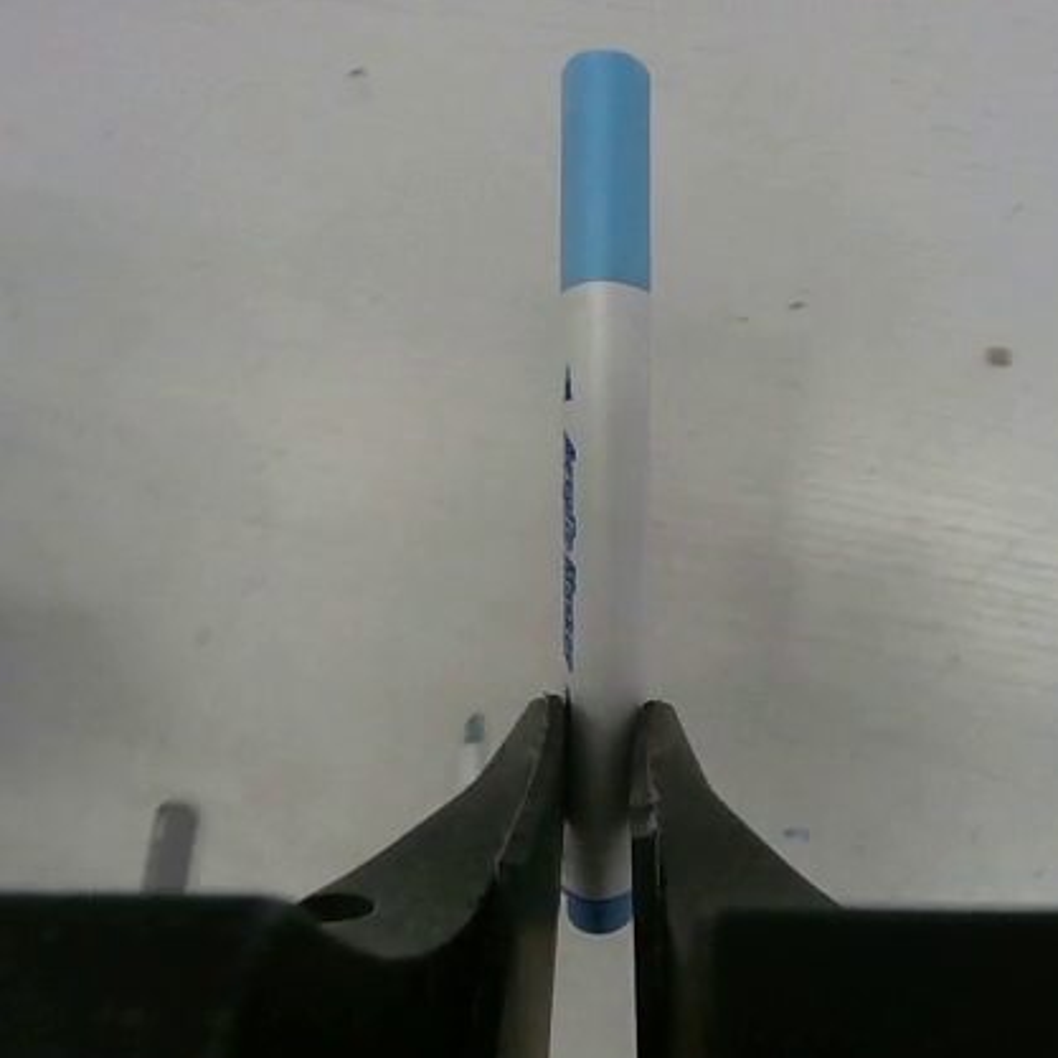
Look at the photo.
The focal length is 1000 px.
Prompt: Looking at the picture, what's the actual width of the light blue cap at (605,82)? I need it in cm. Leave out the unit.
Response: 1.1

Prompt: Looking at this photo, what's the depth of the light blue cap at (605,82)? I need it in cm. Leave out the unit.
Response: 12.7

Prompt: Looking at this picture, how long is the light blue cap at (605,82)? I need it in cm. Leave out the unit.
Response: 2.9

